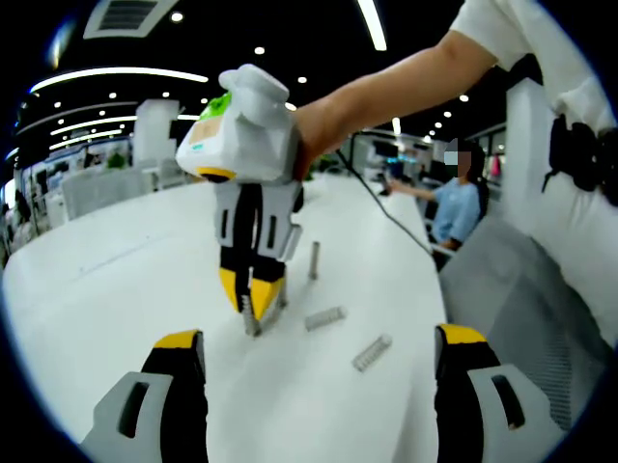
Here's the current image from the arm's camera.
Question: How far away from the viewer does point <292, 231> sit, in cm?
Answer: 15.8cm

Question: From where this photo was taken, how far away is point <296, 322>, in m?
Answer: 0.225m

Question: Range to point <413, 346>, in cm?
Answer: 19.4cm

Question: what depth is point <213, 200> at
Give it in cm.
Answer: 69.7cm

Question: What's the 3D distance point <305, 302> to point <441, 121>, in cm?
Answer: 594.9cm

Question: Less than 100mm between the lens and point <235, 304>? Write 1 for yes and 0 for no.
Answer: 0

